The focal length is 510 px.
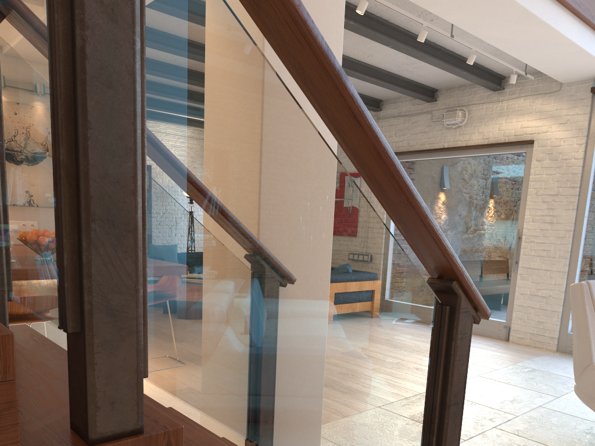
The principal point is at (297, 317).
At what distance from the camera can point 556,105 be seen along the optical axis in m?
5.43

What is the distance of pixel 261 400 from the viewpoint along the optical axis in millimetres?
1034

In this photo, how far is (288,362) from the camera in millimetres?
1067

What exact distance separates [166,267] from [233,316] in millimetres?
168

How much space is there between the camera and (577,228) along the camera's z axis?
213 inches

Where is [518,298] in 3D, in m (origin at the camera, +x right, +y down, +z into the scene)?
(2.58, -0.22, 5.92)

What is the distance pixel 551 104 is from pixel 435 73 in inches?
51.2

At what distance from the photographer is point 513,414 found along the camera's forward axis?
363 cm

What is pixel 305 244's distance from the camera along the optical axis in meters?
1.04

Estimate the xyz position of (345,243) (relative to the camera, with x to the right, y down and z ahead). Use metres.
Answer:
(0.11, -0.16, 1.12)

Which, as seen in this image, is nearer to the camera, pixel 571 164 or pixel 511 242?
pixel 571 164

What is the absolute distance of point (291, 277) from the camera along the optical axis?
1033 mm

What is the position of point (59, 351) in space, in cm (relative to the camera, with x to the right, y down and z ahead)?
(-61, 9, 130)

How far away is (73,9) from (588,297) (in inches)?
133

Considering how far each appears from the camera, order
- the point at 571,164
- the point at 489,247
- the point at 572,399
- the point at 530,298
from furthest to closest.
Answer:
the point at 489,247 → the point at 530,298 → the point at 571,164 → the point at 572,399

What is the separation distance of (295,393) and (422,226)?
53cm

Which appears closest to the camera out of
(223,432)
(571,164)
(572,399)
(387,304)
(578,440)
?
(387,304)

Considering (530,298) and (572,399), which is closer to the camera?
(572,399)

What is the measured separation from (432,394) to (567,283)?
4.84 meters

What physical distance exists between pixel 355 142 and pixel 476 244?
224 inches

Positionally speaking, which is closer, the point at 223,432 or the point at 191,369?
the point at 191,369

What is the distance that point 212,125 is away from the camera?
0.86m

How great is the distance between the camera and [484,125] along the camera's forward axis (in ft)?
19.8
